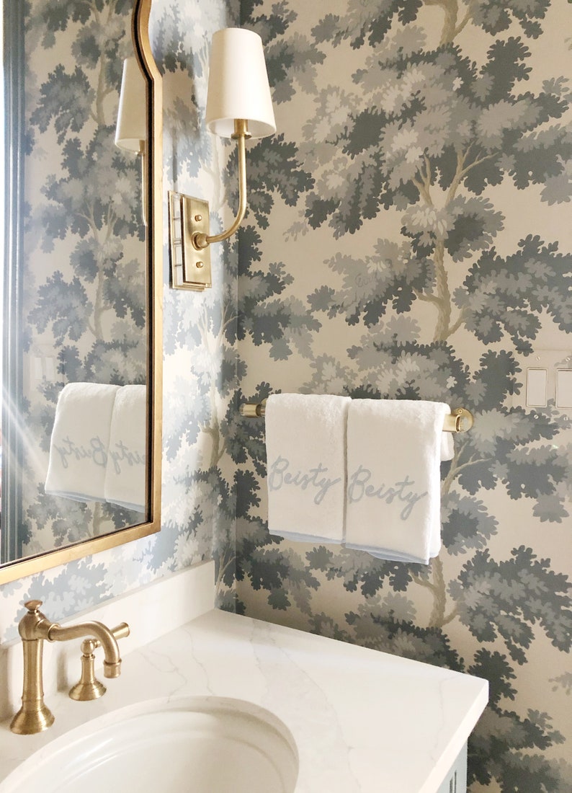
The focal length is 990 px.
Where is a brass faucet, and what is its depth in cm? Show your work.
Location: (34, 656)
Opposite edges: (12, 730), (78, 623)
Size in the image = sqrt((78 - 12)^2 + (730 - 623)^2) = 126 px
True size: about 18.3 cm
Distance from the camera = focal length * true size / size in the image = 990 * 18.3 / 126 = 143.8 cm
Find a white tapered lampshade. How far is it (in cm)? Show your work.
Location: (238, 84)
Opposite edges: (233, 28), (253, 137)
Size in the image = sqrt((253 - 233)^2 + (137 - 28)^2) = 111 px
True size: about 18.6 cm
Distance from the camera = focal length * true size / size in the image = 990 * 18.6 / 111 = 165.9 cm
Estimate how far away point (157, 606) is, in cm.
170.8
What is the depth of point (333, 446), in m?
1.686
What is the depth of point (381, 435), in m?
1.636
